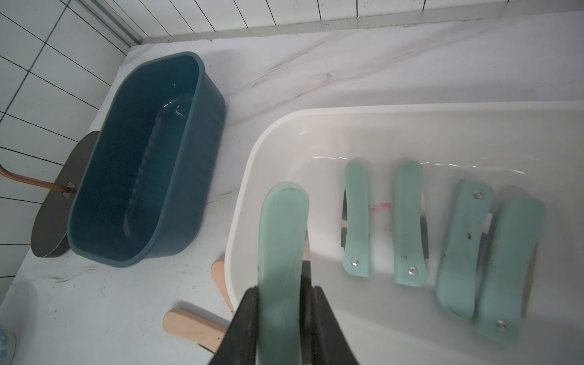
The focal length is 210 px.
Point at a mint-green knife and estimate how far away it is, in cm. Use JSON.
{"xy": [522, 216], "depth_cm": 14.4}
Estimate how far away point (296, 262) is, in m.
0.09
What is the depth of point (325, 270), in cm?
19.0
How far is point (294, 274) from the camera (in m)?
0.09
